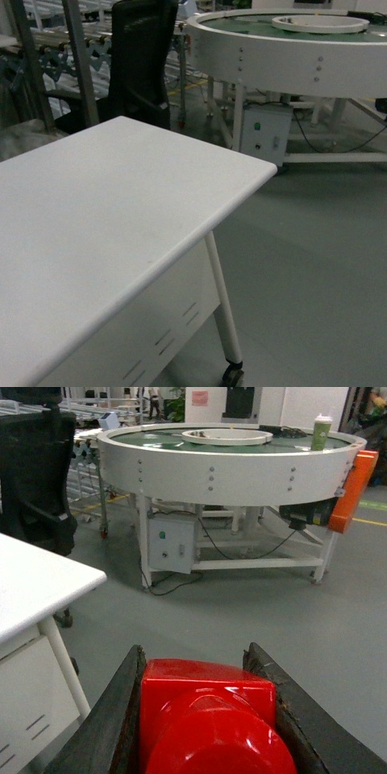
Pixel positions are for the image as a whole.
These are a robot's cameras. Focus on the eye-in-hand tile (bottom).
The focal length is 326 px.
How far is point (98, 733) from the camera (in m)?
0.066
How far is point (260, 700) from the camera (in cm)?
7.4
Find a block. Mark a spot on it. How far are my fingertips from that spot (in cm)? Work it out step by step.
Where the fingertips would meet: at (193, 661), depth ≈ 10.1 cm
Block: at (212, 721), depth ≈ 6.2 cm
Ahead = object depth - fingertip depth = 6.2 - 10.1 = -3.9 cm
Right of the fingertips ≈ 0.0 cm
Down from the fingertips ≈ 0.3 cm
Total distance = √(ahead² + right² + down²) = √((-3.9)² + 0.0² + 0.3²) = 3.9 cm
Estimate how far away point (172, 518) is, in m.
1.782
